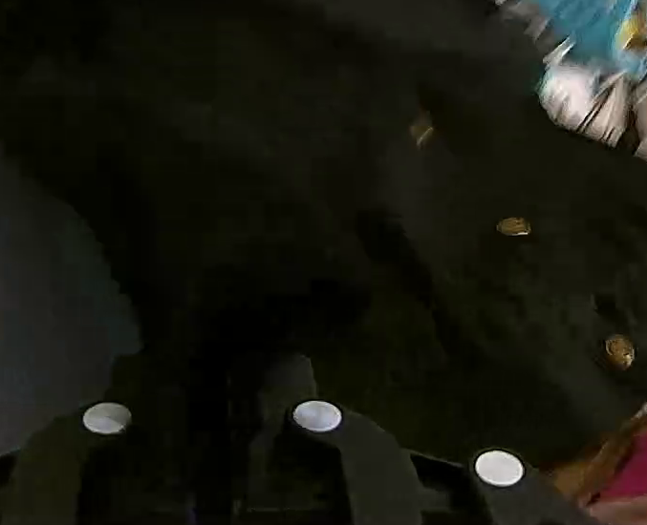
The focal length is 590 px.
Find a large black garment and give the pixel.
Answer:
[251,93]

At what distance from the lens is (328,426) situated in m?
0.082

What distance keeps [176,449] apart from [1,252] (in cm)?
10.0

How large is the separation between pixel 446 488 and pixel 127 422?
0.046m

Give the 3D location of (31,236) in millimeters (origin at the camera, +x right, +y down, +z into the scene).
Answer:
(-83, -6, 153)

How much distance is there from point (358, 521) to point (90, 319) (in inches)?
4.60

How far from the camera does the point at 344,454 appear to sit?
7.6 centimetres

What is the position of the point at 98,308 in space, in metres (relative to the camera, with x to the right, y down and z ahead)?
(-0.063, 0.015, 0.160)

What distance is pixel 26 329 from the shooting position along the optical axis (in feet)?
0.466

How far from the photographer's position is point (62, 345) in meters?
0.148

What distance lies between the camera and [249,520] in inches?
2.84

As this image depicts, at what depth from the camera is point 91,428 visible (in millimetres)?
75

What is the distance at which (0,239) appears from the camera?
14.6 cm

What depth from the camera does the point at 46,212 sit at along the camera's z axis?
0.522 ft
